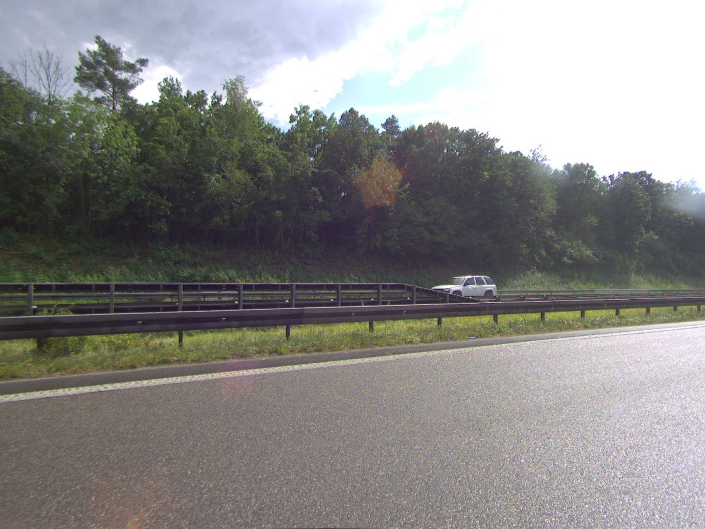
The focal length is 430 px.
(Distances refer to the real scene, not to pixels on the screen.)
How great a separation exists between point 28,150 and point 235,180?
1475 cm

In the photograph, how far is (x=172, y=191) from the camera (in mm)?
33815

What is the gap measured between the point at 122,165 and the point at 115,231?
6.34 meters

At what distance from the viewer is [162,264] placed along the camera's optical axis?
30.2 m

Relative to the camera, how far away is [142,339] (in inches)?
291

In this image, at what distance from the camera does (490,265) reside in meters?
51.3

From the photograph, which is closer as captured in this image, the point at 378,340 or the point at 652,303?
the point at 378,340

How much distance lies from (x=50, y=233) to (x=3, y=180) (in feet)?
15.7

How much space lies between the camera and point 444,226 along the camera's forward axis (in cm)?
4785

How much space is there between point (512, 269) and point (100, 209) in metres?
44.4

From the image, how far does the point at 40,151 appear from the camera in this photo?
2993 cm

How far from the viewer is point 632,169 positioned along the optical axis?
3187 inches

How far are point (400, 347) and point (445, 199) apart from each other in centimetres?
4194

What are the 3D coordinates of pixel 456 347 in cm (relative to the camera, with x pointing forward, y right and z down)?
(819, 193, 148)

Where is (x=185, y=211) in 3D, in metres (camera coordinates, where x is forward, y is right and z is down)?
(36.62, -14.43, -4.35)

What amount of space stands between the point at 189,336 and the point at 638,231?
78.5 meters

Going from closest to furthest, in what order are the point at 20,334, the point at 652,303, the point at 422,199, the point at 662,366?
the point at 20,334, the point at 662,366, the point at 652,303, the point at 422,199

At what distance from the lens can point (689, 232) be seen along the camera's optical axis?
8159cm

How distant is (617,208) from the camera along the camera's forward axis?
225 ft

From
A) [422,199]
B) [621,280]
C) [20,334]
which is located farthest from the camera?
[621,280]

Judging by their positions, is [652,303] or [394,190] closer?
[652,303]

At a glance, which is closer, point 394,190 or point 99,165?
point 99,165

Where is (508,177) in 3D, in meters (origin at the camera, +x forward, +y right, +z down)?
(52.24, 18.30, -9.77)
